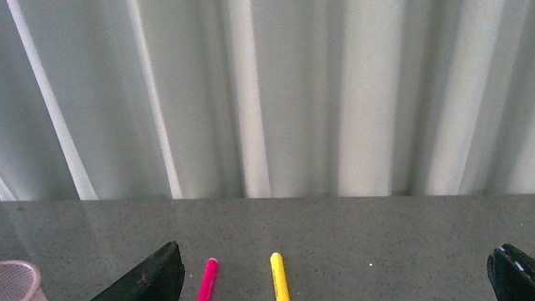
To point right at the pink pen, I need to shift 12.4 cm to the left and 28.9 cm down.
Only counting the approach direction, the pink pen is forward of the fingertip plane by 23.3 cm.
